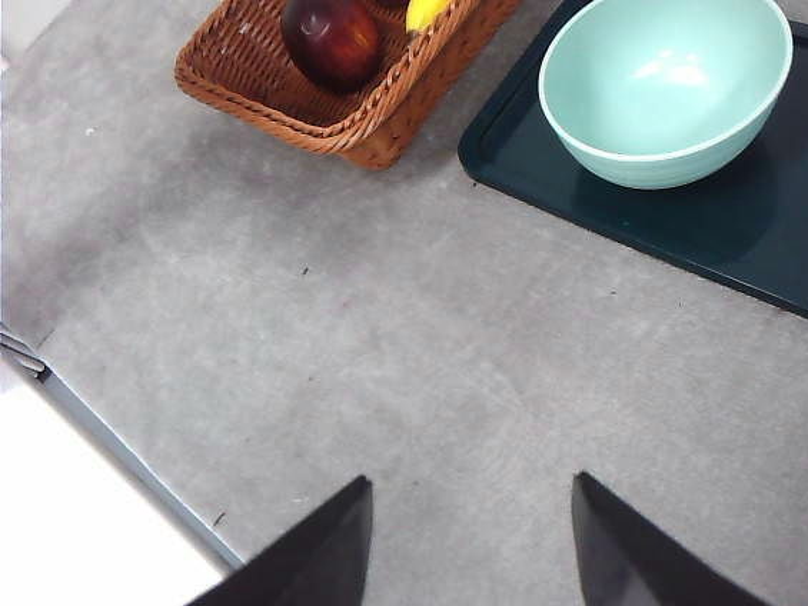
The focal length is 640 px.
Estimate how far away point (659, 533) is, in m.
0.10
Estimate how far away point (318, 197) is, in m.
0.44
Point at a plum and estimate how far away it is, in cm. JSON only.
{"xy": [332, 40], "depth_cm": 42.2}
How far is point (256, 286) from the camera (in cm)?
42.5
